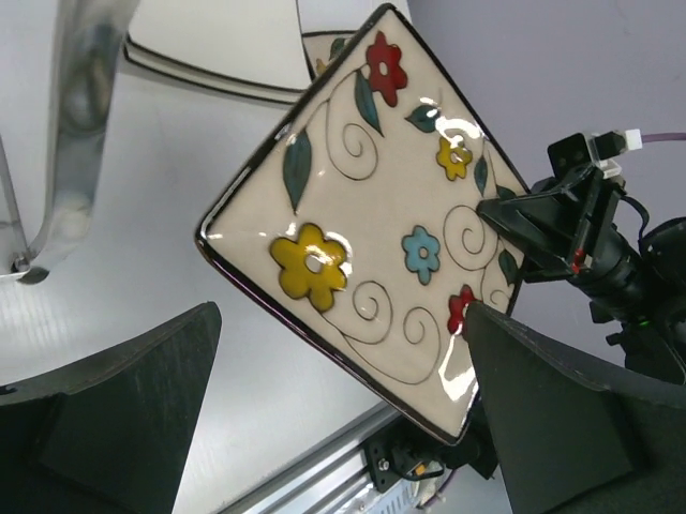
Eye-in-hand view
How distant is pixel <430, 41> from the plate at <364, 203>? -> 27.7 inches
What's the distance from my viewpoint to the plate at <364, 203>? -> 9.8 inches
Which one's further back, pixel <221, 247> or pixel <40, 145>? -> pixel <40, 145>
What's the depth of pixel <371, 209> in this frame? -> 9.9 inches
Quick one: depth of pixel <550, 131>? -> 27.3 inches
